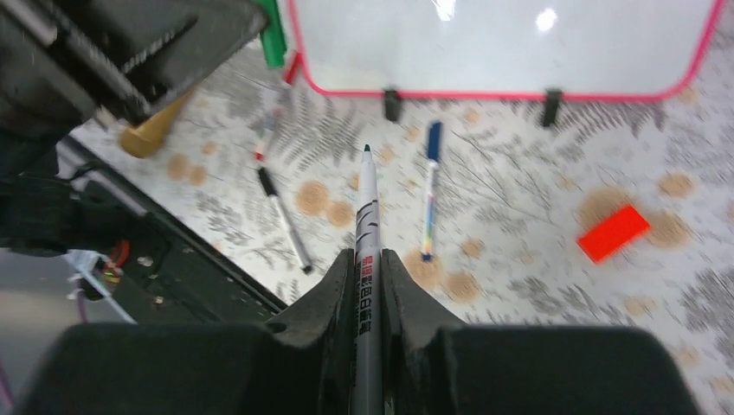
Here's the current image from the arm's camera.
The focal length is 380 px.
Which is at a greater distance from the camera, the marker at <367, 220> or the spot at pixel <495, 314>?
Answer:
the spot at pixel <495, 314>
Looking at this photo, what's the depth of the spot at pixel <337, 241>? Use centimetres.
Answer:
approx. 40.3 cm
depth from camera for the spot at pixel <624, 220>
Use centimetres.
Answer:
approx. 30.5 cm
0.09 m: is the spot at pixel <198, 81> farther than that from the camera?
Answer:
yes
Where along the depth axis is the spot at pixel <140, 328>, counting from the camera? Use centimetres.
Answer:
approx. 3.4 cm
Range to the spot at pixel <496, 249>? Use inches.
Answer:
approx. 13.7 in
